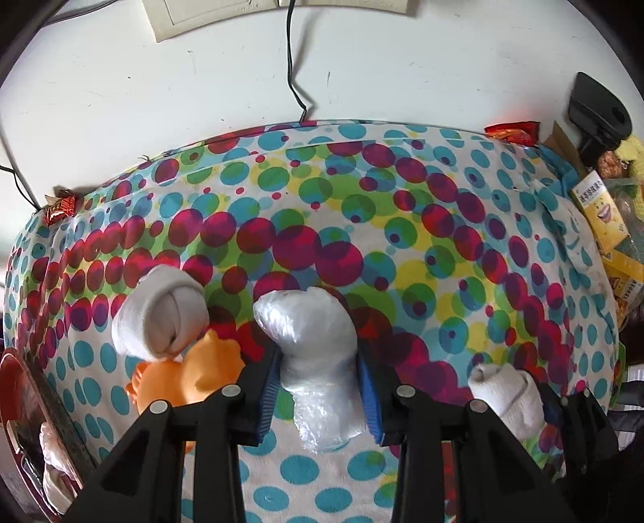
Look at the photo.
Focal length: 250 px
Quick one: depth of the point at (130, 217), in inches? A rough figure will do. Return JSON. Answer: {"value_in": 7}
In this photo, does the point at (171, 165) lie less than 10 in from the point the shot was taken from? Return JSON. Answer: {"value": true}
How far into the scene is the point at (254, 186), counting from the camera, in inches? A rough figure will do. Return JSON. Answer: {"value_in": 7}
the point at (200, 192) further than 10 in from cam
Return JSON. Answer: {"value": false}
